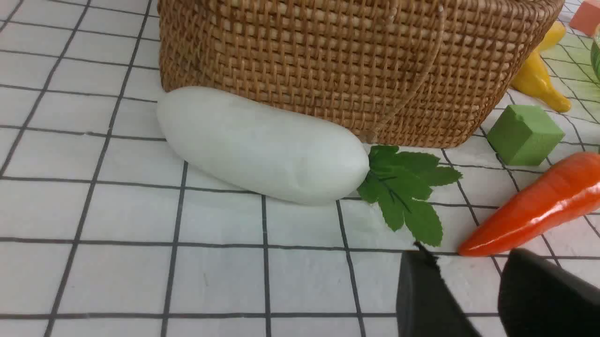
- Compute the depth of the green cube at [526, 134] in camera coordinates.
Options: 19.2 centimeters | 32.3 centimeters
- 32.3 centimeters
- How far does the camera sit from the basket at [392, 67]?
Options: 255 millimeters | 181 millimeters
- 255 millimeters
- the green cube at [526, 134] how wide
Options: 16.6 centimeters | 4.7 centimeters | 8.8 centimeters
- 4.7 centimeters
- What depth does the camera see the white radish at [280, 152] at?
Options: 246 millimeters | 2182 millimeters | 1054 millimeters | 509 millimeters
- 246 millimeters
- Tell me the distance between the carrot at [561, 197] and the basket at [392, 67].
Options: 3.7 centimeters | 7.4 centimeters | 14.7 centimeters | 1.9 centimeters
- 14.7 centimeters
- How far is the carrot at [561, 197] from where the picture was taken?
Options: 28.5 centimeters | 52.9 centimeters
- 28.5 centimeters
